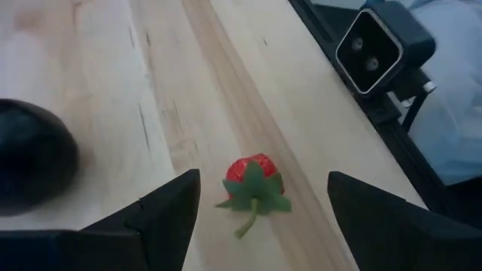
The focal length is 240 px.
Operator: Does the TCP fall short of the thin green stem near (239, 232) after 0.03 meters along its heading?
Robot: No
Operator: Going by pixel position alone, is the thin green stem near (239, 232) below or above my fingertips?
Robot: Below
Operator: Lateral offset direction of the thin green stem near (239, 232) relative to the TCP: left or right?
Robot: Left
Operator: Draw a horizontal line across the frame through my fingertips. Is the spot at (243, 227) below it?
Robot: Yes
